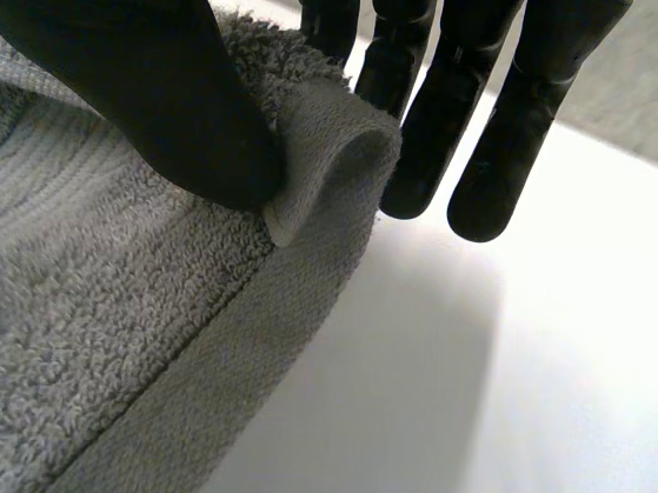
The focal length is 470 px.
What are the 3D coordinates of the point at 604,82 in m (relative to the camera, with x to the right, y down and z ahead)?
(0.288, -0.171, 0.470)

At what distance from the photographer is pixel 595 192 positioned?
430mm

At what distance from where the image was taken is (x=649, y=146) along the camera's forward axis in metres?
0.48

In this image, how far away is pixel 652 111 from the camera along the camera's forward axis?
46.5 cm

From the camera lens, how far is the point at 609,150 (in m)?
0.49

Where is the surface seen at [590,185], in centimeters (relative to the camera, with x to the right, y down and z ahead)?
(25.1, -5.9, 43.7)

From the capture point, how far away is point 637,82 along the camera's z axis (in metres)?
0.46

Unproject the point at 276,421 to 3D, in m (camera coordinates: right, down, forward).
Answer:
(-0.027, 0.090, 0.243)

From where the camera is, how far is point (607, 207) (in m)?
0.42

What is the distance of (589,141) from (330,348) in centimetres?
39.6

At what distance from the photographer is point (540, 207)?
397 mm

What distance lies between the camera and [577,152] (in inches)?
18.57

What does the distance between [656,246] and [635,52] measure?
0.658ft

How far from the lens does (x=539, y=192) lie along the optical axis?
16.21 inches
